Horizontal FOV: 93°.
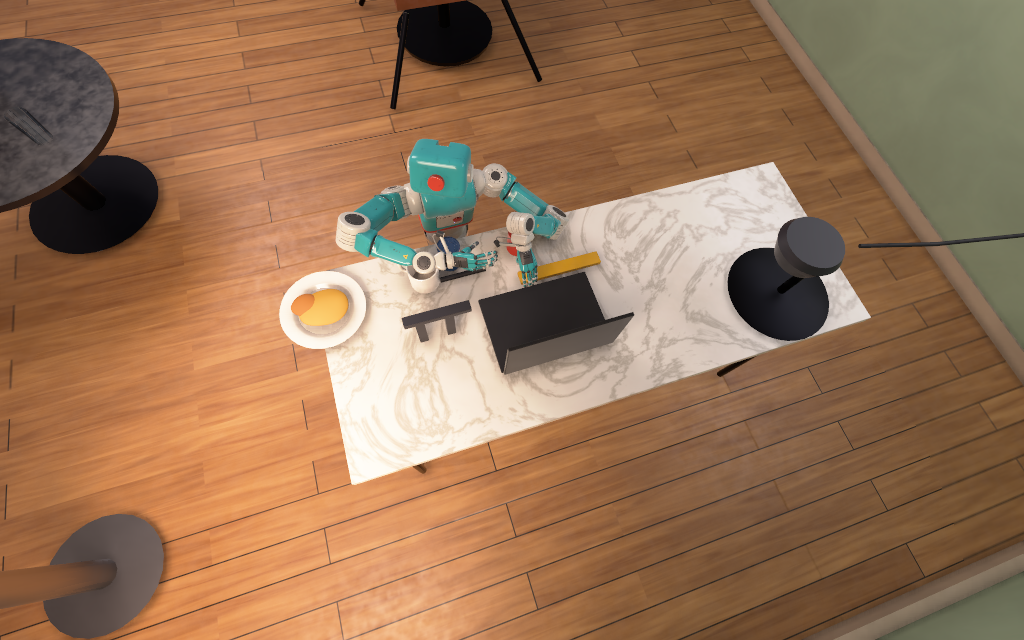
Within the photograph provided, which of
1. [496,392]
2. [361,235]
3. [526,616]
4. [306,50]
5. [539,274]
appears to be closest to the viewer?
[361,235]

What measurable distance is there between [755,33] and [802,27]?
0.899 feet

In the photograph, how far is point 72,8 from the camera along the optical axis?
2.772 metres

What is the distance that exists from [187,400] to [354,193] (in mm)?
1195

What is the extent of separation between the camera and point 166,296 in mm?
2161

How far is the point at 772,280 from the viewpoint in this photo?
1.495m

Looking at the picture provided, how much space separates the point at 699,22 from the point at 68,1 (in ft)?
12.352

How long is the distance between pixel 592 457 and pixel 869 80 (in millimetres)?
2497

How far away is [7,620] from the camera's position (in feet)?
5.522

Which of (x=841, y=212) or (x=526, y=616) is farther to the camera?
(x=841, y=212)

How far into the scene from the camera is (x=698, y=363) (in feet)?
4.596

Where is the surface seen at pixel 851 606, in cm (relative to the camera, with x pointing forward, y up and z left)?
(186.8, -110.9, -131.4)

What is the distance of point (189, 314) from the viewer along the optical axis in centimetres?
213.7

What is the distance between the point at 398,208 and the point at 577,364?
2.227ft

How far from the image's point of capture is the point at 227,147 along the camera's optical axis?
248.1 centimetres

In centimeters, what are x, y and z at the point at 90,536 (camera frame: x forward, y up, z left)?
(177.4, -79.6, 154.9)

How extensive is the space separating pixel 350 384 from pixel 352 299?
0.814 feet

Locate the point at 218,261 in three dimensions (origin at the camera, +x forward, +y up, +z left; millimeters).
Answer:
(2241, 272, 1363)

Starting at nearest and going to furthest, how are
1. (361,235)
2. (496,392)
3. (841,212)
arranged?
(361,235), (496,392), (841,212)

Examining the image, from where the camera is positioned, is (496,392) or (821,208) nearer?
(496,392)

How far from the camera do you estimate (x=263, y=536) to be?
1830mm

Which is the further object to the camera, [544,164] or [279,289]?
[544,164]

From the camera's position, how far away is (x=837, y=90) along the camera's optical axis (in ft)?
9.082
